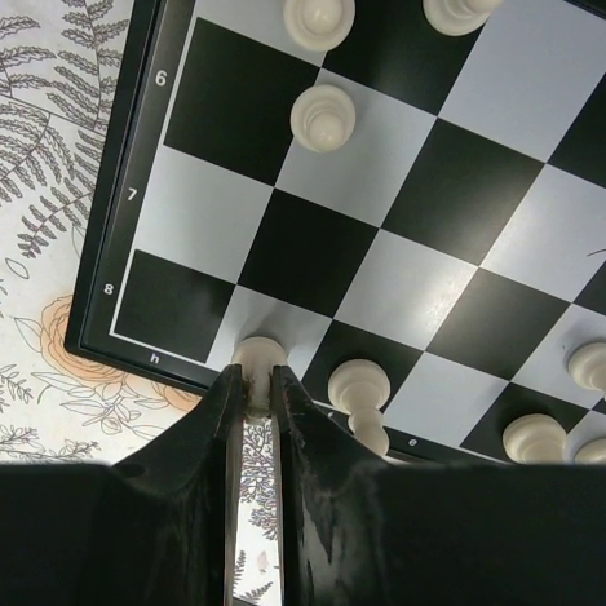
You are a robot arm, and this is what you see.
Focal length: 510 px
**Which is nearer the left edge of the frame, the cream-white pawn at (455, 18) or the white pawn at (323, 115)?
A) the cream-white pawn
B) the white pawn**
B

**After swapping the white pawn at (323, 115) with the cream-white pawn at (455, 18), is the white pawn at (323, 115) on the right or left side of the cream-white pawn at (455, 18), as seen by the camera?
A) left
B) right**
B

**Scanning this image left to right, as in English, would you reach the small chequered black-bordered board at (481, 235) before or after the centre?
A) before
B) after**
B

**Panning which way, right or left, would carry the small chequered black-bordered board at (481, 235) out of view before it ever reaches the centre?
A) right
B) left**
B

